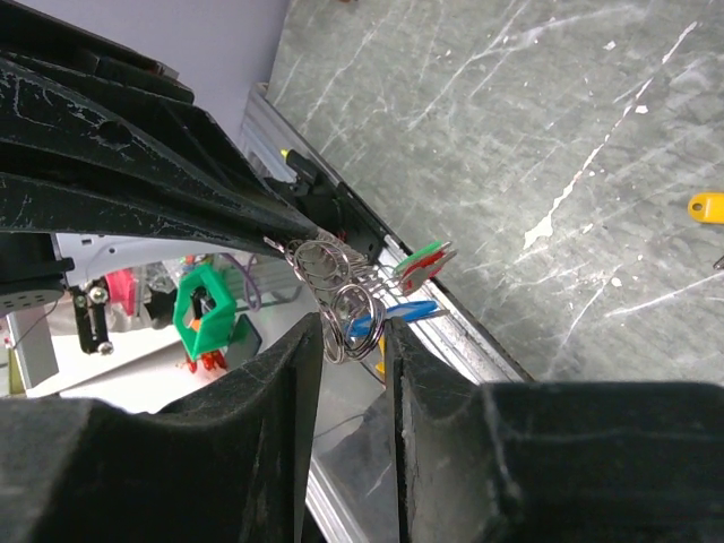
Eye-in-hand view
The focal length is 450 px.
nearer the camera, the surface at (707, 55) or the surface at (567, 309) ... The surface at (707, 55).
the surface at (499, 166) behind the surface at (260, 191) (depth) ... 26.1 cm.
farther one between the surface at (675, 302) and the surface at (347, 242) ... The surface at (347, 242).
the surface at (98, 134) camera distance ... 13.6 cm.
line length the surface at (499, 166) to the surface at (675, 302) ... 19.8 cm.
